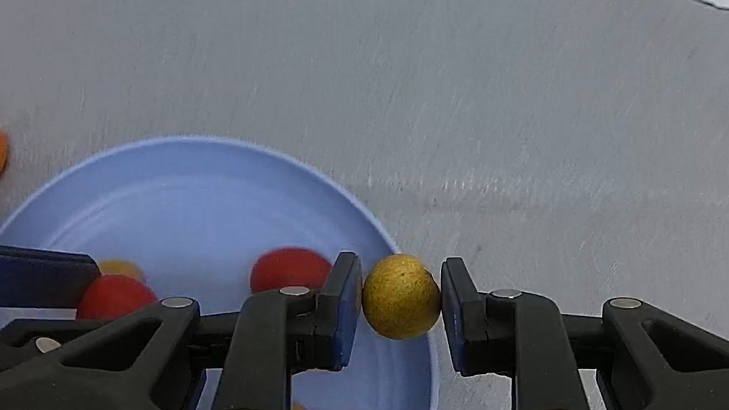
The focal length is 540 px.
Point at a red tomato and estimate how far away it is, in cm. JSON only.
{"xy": [113, 299], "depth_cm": 14.3}
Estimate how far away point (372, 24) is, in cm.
32.1
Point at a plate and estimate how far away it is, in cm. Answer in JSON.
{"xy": [177, 179], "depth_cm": 23.2}
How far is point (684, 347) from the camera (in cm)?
7.7
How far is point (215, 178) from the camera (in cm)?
23.4
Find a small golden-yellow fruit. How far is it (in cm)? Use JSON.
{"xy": [399, 296], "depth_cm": 13.8}
